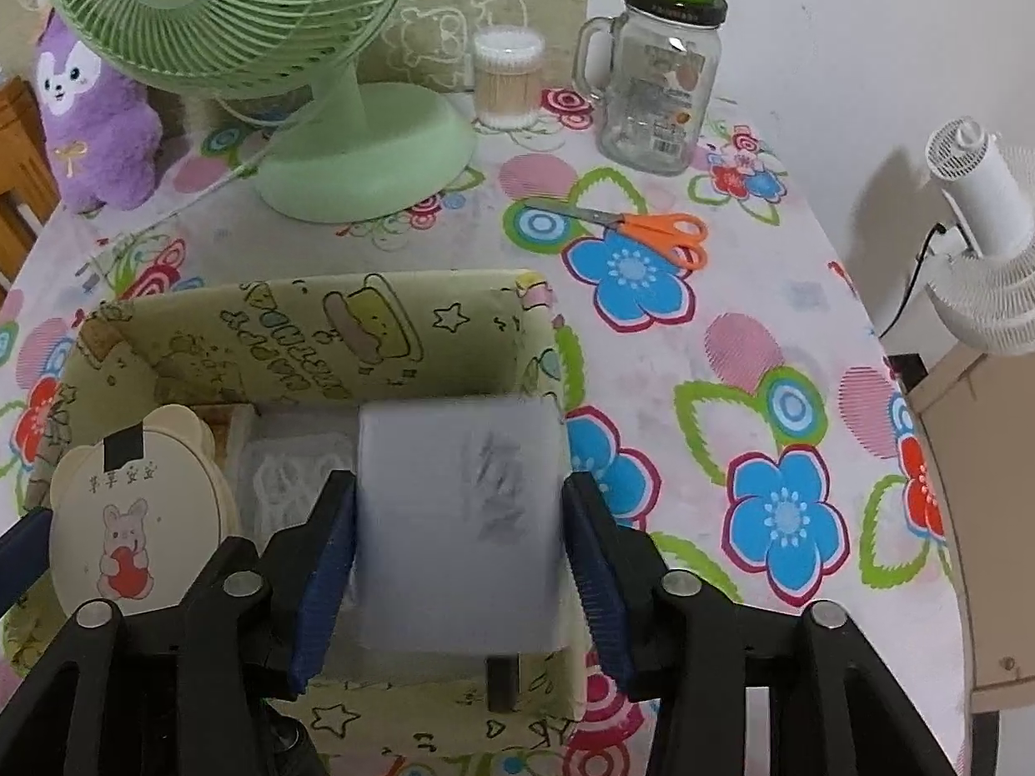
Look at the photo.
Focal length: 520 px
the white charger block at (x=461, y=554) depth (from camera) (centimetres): 9.6
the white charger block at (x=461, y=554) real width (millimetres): 42
